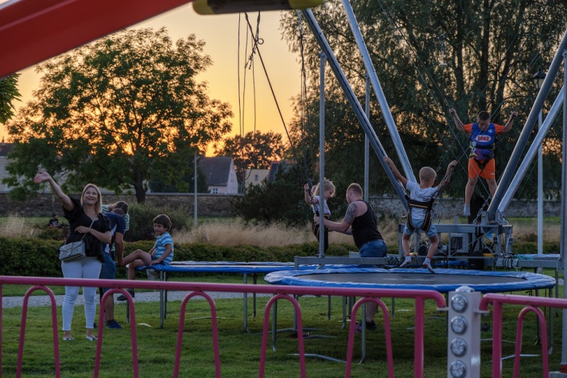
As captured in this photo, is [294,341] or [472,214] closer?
[294,341]

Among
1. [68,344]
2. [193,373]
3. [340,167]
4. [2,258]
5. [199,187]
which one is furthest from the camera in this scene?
[199,187]

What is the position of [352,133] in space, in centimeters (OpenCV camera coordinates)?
(220, -176, 2045)

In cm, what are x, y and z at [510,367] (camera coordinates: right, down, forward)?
(219, 172, 624)

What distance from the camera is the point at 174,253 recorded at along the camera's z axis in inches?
602

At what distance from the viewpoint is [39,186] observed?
28.4 metres

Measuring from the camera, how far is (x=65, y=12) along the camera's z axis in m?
2.24

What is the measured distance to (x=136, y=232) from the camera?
21.4 m

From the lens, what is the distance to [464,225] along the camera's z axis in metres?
8.33

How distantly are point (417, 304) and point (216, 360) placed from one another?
4.03 feet

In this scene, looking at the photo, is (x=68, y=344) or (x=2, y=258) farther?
(x=2, y=258)

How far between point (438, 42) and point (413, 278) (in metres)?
12.8

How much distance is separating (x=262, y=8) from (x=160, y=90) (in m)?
27.1

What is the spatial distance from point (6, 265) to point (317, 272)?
7.84 meters

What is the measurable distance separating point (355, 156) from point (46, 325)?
1345 centimetres

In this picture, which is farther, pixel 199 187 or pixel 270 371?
pixel 199 187

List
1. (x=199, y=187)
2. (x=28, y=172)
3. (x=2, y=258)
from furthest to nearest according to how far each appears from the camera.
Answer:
1. (x=199, y=187)
2. (x=28, y=172)
3. (x=2, y=258)

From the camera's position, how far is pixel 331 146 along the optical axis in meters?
20.5

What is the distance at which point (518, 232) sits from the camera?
23.1m

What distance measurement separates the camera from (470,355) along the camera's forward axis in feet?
9.62

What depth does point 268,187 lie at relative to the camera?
21750mm

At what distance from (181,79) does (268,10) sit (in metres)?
27.3

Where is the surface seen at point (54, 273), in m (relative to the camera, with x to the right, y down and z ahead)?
(-4.81, 1.78, 13.55)
